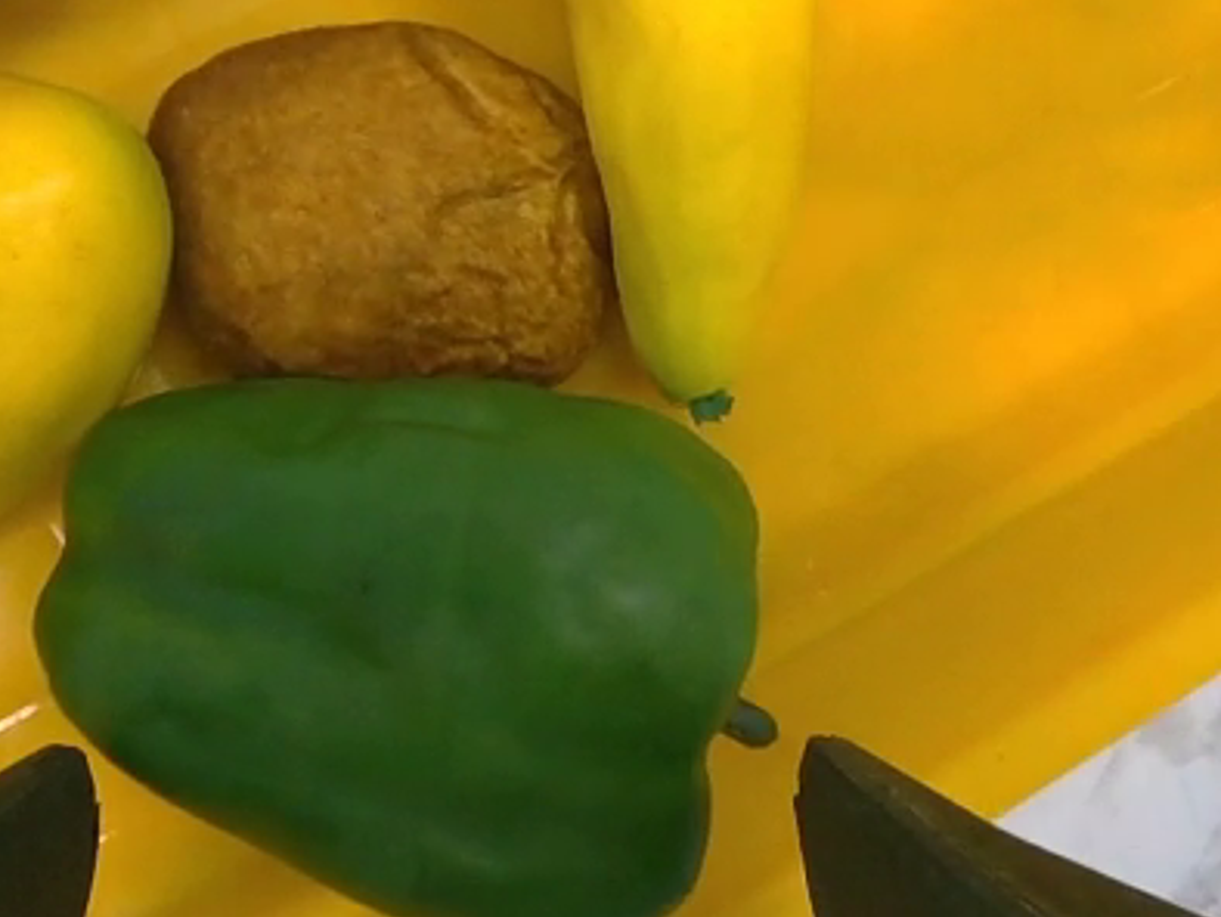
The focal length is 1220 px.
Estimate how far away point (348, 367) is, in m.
0.16
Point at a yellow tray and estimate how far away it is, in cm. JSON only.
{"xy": [1114, 376], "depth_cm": 22.7}
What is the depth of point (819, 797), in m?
0.14
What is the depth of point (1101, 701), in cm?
16.6
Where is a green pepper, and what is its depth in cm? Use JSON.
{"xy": [416, 630], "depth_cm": 13.9}
